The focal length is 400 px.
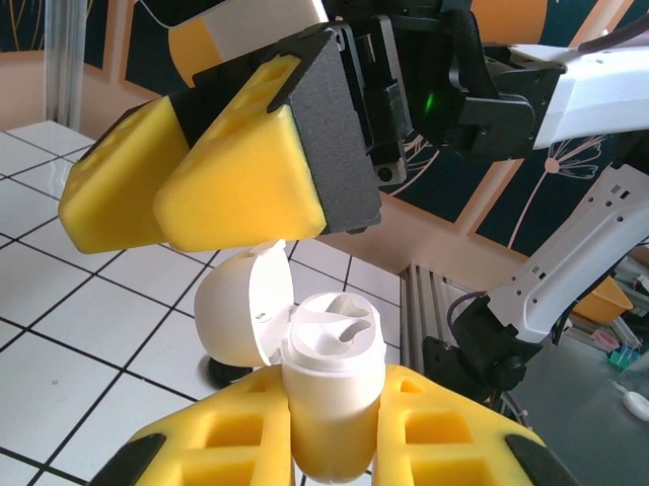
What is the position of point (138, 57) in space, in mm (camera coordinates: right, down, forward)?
(-322, -329, 695)

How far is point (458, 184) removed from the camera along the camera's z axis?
71.5cm

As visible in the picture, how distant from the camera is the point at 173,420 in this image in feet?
0.219

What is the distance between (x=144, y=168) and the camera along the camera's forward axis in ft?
0.437

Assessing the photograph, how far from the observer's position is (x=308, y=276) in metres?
0.632

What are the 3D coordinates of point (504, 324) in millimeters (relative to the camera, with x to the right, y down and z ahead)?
(199, 87, 436)

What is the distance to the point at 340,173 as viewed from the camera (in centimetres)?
11.0

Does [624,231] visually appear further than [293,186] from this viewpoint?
Yes

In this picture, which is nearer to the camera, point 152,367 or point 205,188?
point 205,188

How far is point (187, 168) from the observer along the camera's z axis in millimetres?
95

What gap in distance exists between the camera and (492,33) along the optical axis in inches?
22.95

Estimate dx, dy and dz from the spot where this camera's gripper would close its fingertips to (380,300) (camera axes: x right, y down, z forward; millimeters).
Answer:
(94, 56, 562)

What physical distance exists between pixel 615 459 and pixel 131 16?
3.300 ft

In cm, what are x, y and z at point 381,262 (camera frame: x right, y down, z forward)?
(12.0, 3.5, 81.2)

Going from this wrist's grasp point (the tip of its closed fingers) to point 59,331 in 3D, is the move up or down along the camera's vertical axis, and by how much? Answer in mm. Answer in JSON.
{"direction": "down", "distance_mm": 52}

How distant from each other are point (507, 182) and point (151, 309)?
0.600 meters

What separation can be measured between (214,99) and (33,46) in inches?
27.53

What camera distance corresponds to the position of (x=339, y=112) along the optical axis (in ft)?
0.366

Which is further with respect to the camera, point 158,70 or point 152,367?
point 158,70

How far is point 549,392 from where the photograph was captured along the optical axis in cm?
62.5

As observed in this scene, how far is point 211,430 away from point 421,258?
75.9cm

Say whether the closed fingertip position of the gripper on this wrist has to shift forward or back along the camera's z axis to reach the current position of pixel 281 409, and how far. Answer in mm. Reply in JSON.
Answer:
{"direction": "back", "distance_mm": 23}

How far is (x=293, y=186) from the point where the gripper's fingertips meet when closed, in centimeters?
4.9

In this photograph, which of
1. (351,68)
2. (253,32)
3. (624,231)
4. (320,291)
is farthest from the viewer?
(320,291)

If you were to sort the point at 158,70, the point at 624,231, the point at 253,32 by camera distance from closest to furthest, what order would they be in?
the point at 253,32, the point at 624,231, the point at 158,70

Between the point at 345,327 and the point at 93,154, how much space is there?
4.16 inches
